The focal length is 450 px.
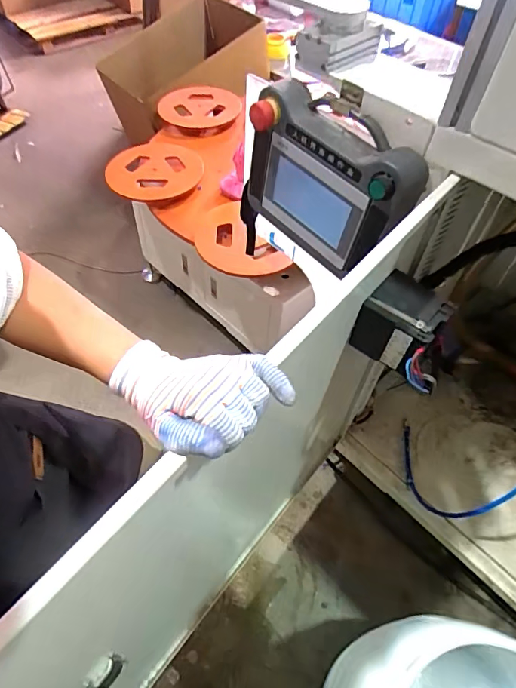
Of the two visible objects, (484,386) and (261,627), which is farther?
(484,386)

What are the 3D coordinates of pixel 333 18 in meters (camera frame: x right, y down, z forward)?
(0.104, -0.459, 0.645)

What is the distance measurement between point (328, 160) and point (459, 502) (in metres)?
0.877

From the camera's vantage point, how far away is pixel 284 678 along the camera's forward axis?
96.8 cm

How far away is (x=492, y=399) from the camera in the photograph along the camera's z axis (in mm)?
1299

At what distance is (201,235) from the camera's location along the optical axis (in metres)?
1.147

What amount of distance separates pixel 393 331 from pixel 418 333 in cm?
3.1

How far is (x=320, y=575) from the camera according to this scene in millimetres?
1129

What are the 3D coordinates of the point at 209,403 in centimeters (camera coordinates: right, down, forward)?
(-3.9, 4.8, 35.3)

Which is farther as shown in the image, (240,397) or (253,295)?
(253,295)

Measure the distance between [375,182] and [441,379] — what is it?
79.6 centimetres

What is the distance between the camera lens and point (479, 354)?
4.345ft

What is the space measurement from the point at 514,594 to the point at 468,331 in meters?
0.673

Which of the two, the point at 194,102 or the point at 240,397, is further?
the point at 194,102

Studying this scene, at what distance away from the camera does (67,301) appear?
1.335 ft

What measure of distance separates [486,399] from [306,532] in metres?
0.630

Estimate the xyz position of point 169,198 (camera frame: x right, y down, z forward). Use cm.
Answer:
(-24.2, -39.3, 119.9)

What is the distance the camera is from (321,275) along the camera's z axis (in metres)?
0.917

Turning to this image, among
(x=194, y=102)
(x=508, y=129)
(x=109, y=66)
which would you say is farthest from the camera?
(x=109, y=66)

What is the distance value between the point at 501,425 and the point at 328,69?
99.9 cm

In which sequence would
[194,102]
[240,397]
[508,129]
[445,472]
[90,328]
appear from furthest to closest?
[194,102] → [445,472] → [508,129] → [90,328] → [240,397]

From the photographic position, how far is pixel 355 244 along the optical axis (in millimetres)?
703

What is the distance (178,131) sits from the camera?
1.444m
